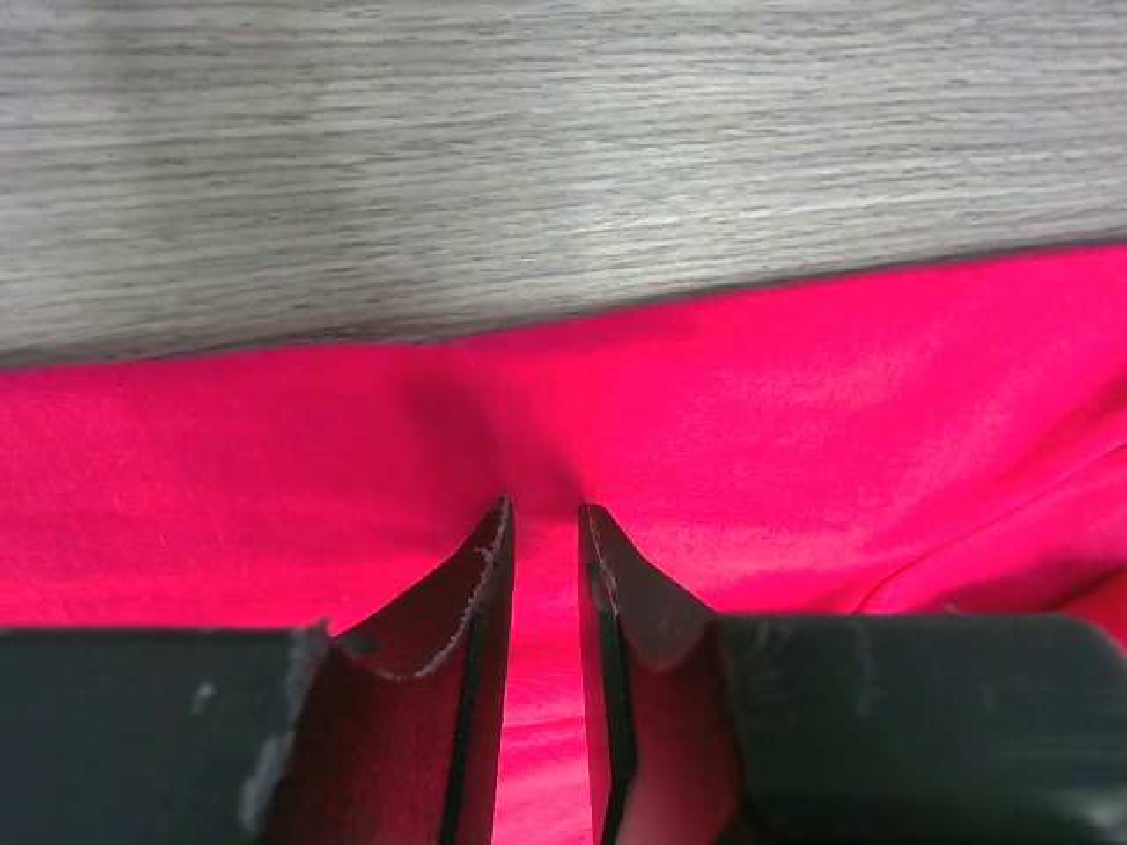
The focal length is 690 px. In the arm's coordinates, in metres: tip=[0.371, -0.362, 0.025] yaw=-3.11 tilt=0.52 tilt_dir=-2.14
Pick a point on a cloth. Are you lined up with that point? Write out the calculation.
Cloth: at (795, 407)
Spot straight below the gripper: (549, 510)
Error right in the picture ≈ 0.057 m
Error up in the picture ≈ 0.017 m
Picture right, in the arm's axes = (cos(yaw), sin(yaw)) = (cos(-3.11), sin(-3.11)) = (-1.000, -0.032)
Picture up, in the arm's axes = (-sin(yaw), cos(yaw)) = (0.032, -1.000)
Move = error right * picture right + error up * picture up = 0.057 * (-1.000, -0.032) + 0.017 * (0.032, -1.000) = (-0.056, -0.019) m
Goal = tip + move = (0.371, -0.362) + (-0.056, -0.019) = (0.315, -0.381) m
Length of the move = sqrt((-0.056)^2 + (-0.019)^2) = 0.059 m
Lined up (within 0.02 m)? 0.059 >= 0.02, so no
